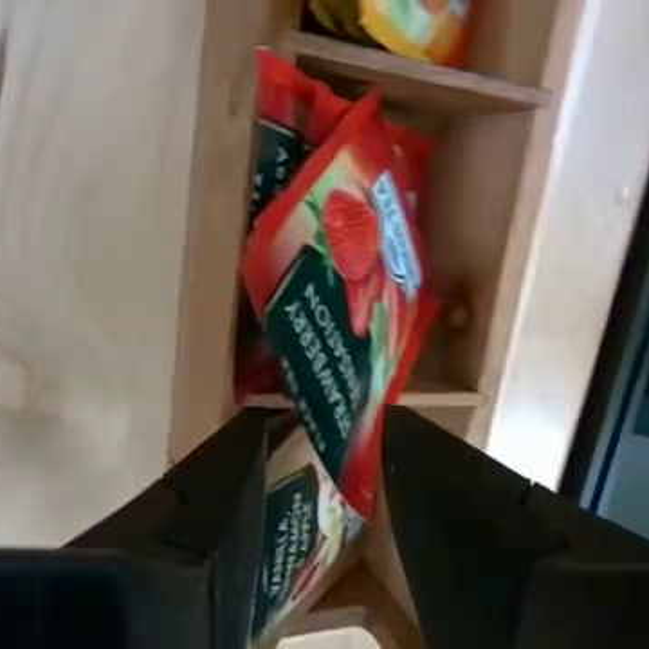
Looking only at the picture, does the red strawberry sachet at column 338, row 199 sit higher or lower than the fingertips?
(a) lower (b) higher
(b)
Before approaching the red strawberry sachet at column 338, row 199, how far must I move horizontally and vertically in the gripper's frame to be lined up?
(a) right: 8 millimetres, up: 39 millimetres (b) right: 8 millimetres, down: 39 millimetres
(a)
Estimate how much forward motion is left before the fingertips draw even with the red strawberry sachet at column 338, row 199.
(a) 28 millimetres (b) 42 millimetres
(a)
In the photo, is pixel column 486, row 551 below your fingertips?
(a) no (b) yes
(b)
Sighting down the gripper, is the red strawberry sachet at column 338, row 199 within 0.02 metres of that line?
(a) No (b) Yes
(a)
